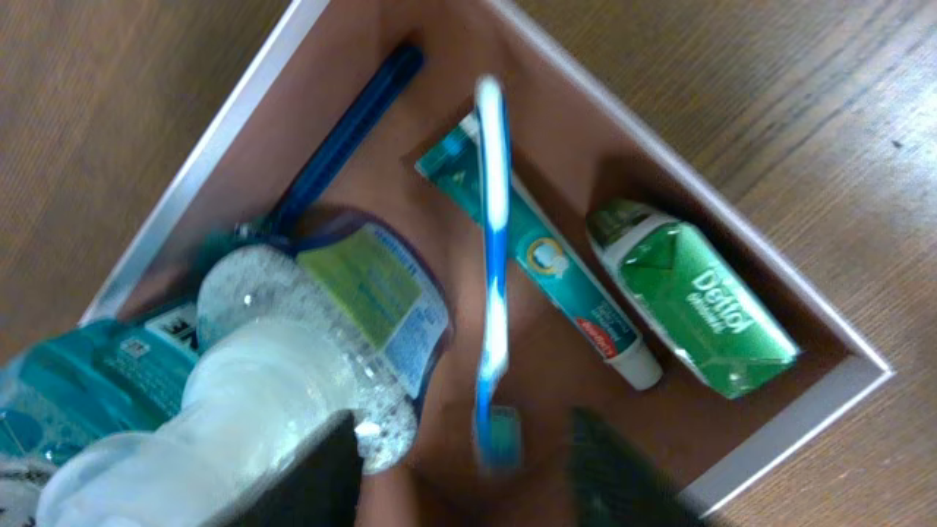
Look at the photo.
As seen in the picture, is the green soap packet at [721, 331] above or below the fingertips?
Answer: Above.
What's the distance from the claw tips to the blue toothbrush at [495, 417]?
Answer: 16.1 cm.
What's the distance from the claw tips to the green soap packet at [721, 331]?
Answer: 8.4 cm.
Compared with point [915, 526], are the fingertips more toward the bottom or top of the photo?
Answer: Top.
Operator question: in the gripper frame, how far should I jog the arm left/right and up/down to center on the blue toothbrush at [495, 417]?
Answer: 1.4 cm right, 10.9 cm down.
